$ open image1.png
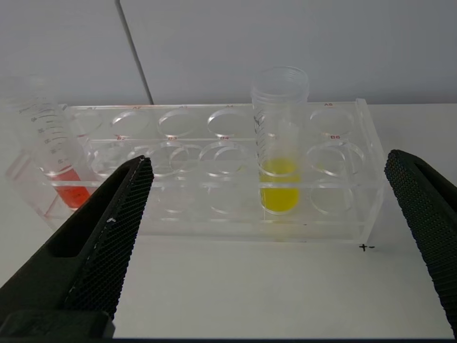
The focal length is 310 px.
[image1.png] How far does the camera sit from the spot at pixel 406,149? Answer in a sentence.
The camera is separated from the spot at pixel 406,149 by 28.3 cm.
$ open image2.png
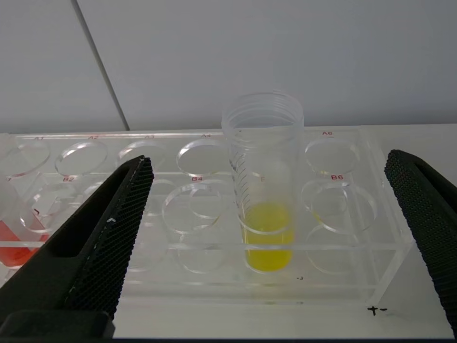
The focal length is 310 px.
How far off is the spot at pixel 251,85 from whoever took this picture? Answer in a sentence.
The spot at pixel 251,85 has a depth from the camera of 29.1 cm.
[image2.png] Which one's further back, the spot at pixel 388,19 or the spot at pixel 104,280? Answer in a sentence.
Ranking the spot at pixel 388,19 and the spot at pixel 104,280 by depth, the farther comes out as the spot at pixel 388,19.
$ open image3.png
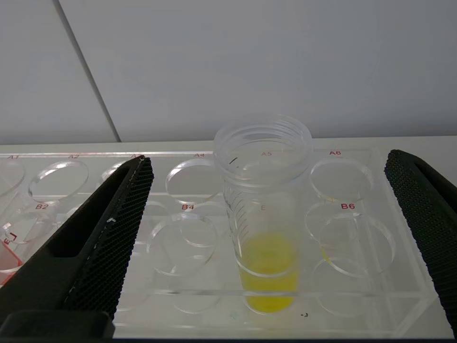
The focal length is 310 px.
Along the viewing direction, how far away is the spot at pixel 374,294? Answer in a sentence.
The spot at pixel 374,294 lies at roughly 17.4 cm from the camera.
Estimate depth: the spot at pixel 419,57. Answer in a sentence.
Measured from the camera, the spot at pixel 419,57 is 23.7 cm away.
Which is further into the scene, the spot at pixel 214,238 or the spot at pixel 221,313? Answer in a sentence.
Ranking the spot at pixel 214,238 and the spot at pixel 221,313 by depth, the farther comes out as the spot at pixel 214,238.
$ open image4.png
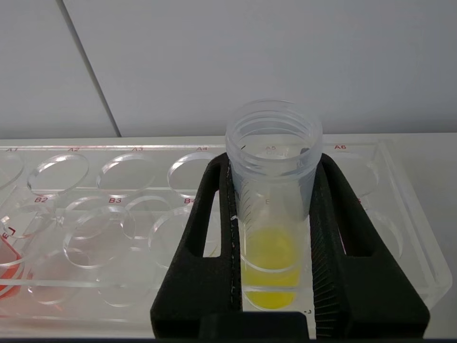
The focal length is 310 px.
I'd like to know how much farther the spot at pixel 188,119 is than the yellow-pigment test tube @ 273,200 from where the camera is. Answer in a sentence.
The spot at pixel 188,119 is farther from the camera than the yellow-pigment test tube @ 273,200 by 16.6 cm.
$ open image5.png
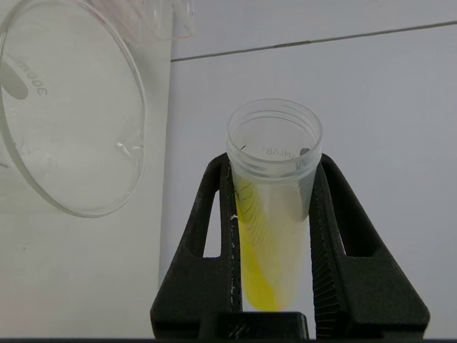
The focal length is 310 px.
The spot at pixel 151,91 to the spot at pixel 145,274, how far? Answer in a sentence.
The spot at pixel 151,91 and the spot at pixel 145,274 sit about 21.7 cm from each other.
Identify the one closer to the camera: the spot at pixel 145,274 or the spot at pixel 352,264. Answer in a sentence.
In this photo, of the spot at pixel 145,274 and the spot at pixel 352,264, the one closer to the camera is the spot at pixel 352,264.
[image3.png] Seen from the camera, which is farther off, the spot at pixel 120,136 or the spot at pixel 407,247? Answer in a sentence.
In terms of distance to the camera, between the spot at pixel 120,136 and the spot at pixel 407,247 the larger belongs to the spot at pixel 120,136.
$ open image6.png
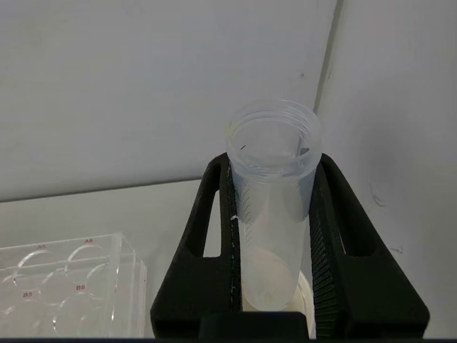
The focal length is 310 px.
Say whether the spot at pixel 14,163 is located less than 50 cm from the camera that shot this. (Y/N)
Y
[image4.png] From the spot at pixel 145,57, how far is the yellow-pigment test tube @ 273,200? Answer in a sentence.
A straight line from the spot at pixel 145,57 to the yellow-pigment test tube @ 273,200 would be 18.5 cm long.
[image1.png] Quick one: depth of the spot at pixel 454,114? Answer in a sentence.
The spot at pixel 454,114 has a depth from the camera of 31.2 cm.
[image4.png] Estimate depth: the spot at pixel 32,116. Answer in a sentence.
The spot at pixel 32,116 is at a depth of 30.6 cm.
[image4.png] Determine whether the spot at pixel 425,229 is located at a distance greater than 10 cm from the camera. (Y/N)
Y
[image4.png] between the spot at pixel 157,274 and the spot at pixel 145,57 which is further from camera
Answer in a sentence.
Of the spot at pixel 157,274 and the spot at pixel 145,57, the more distant from the viewpoint is the spot at pixel 145,57.
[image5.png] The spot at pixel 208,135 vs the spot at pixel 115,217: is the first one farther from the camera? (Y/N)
Y
